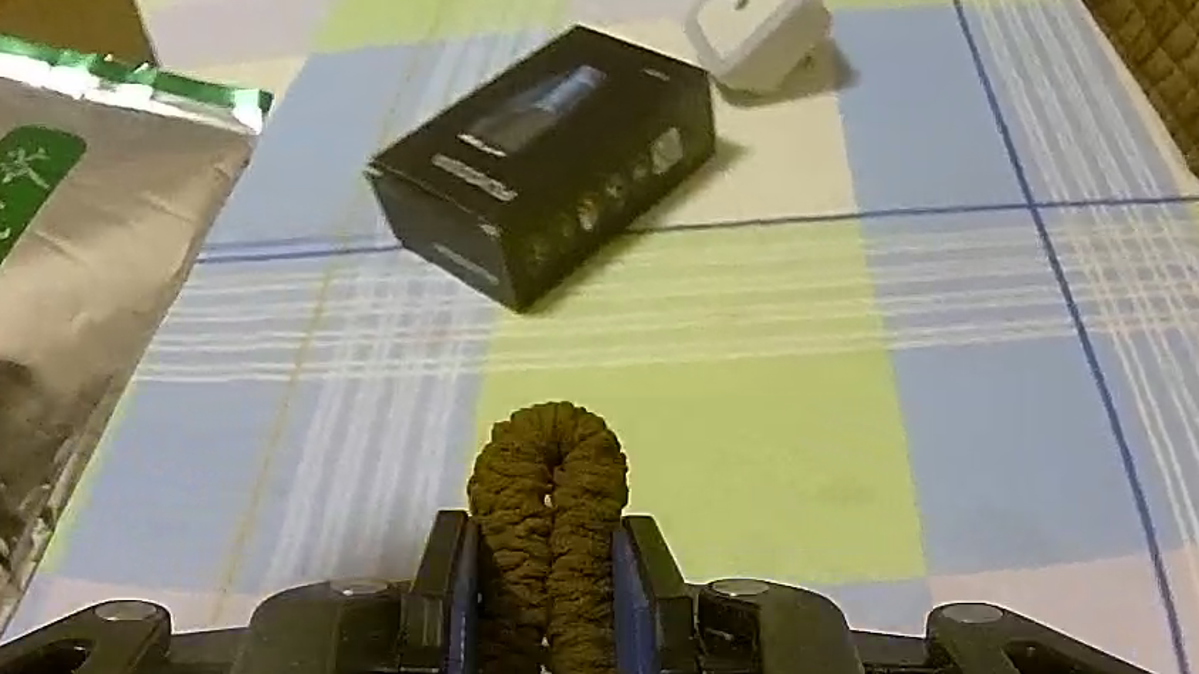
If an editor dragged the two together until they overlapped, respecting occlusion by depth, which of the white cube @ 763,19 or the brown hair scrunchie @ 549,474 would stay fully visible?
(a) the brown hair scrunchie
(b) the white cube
a
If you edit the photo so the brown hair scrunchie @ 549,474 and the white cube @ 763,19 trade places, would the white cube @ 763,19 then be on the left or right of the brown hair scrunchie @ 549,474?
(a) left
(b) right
a
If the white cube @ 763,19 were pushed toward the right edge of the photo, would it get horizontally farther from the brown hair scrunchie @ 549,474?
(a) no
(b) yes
b
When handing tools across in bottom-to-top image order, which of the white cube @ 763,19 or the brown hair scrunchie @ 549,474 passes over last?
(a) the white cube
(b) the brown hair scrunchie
a
